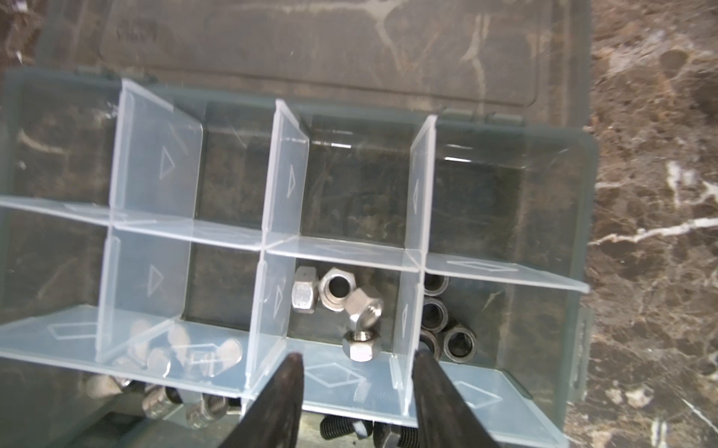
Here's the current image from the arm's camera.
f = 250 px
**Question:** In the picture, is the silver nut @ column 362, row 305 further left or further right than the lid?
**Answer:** Left

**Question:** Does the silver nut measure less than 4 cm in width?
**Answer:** Yes

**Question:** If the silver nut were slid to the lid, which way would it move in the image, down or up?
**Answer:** Up

